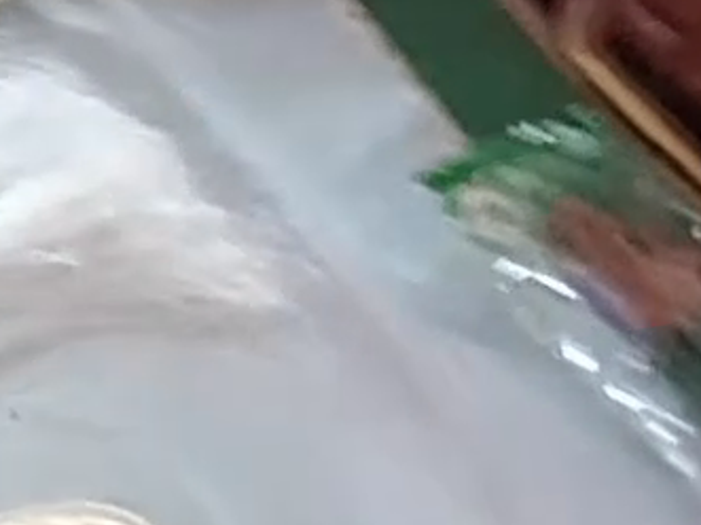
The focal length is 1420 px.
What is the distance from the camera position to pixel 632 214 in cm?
70.2

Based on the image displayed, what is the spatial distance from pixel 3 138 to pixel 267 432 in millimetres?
208

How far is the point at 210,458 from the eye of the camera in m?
0.59

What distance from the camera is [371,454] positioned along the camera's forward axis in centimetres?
59.0

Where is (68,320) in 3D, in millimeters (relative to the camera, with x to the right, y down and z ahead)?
(-123, 26, 615)

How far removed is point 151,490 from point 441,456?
0.12 metres

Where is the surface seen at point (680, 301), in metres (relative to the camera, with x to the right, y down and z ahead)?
(0.150, 0.017, 0.686)

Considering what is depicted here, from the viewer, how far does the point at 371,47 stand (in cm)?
78.3

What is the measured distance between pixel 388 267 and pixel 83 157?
15.5 centimetres

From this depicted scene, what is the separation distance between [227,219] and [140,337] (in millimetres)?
73

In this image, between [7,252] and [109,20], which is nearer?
[7,252]

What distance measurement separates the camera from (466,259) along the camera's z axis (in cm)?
65.2

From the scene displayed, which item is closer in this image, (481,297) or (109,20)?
(481,297)

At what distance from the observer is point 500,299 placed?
633 millimetres

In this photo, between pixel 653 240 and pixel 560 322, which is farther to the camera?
pixel 653 240

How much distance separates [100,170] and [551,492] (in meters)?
0.25

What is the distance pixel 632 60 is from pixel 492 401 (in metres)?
0.26

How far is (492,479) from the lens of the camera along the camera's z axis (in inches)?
22.99

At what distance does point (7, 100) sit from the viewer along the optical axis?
0.70m

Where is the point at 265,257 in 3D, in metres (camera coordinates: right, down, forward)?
(-0.038, -0.002, 0.641)

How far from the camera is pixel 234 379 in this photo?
60.5 cm
